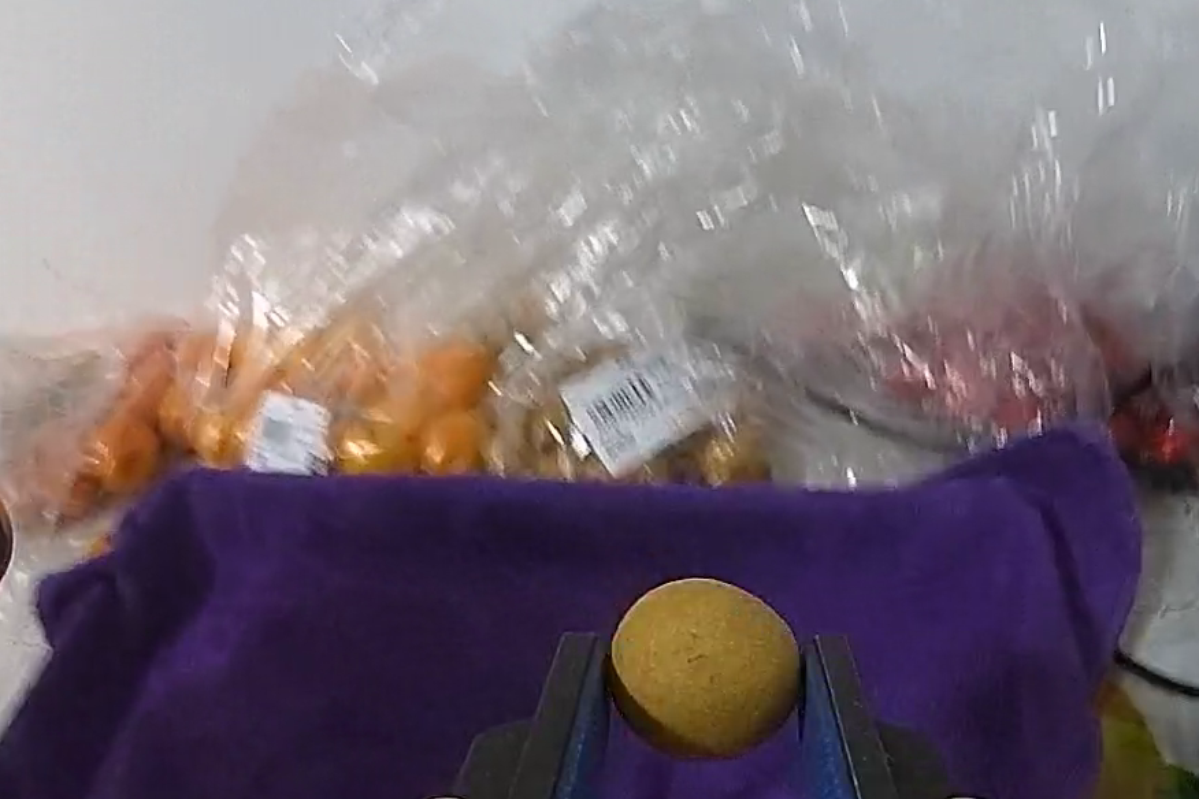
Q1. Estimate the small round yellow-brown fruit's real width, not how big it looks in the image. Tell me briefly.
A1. Around 2.6 centimetres, I'd say.

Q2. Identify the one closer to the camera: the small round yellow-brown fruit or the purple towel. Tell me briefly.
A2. Going with the small round yellow-brown fruit.

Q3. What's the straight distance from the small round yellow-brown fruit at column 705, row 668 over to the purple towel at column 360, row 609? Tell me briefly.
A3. Straight line: 21.1 centimetres.

